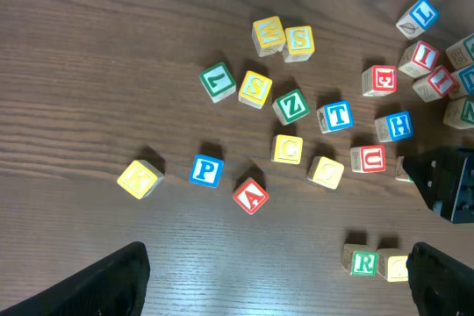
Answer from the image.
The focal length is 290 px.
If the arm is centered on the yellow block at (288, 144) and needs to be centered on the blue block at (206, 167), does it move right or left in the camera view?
left
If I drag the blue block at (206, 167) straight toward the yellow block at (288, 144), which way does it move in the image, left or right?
right
